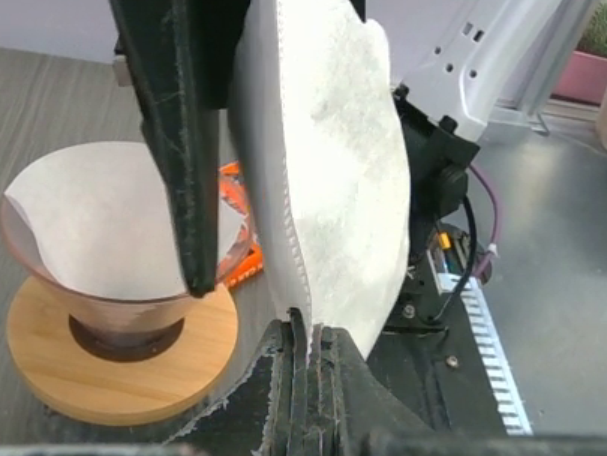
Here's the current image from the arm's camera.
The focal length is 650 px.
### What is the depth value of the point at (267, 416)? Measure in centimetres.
About 8.7 cm from the camera.

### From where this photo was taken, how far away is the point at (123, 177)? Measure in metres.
I'd estimate 0.339 m.

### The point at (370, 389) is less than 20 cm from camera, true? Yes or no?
yes

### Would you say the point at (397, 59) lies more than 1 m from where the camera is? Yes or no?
no

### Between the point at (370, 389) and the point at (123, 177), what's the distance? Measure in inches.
That's roughly 10.5 in.

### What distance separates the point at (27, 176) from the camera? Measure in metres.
0.306 m or so.

